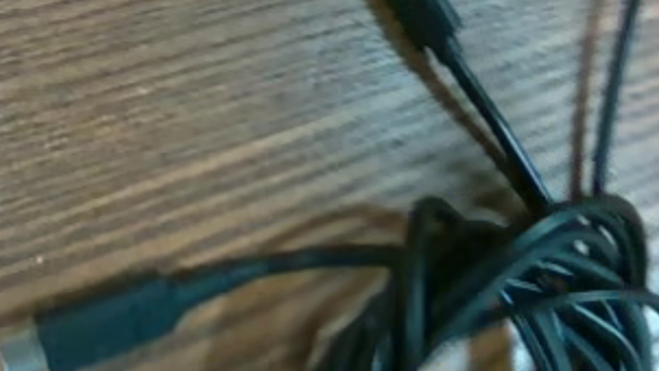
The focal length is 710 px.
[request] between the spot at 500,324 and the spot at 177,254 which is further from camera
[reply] the spot at 500,324
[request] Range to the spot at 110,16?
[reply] 5.0 inches
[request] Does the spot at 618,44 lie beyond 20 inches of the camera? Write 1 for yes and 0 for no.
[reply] 0
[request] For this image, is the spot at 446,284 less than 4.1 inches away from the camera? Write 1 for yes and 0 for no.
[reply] 0
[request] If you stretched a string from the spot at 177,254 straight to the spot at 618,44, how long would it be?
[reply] 4.7 inches
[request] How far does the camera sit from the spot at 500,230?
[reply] 6.2 inches
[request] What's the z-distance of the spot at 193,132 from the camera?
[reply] 5.3 inches
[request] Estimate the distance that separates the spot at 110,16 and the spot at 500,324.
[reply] 4.3 inches
